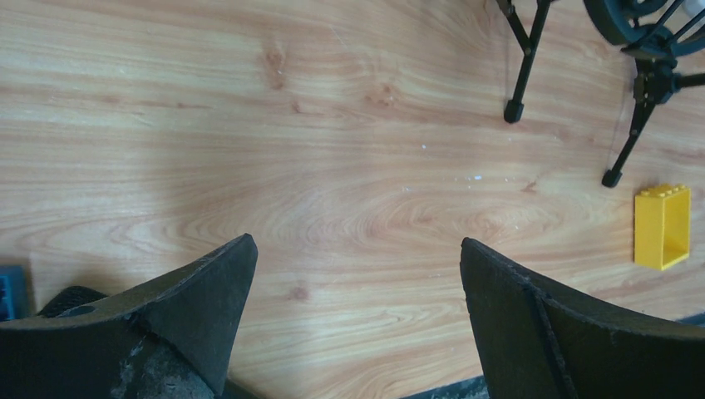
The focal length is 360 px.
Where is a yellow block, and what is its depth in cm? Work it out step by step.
Location: (662, 203)
Edges: (662, 184), (662, 269)
Apparent size = 269 - 184 = 85 px
True size ~ 11.0 cm
Depth = focal length * true size / apparent size = 360 * 11.0 / 85 = 46.6 cm
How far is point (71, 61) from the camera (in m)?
0.203
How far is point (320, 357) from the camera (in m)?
0.297
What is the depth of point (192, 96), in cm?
23.2
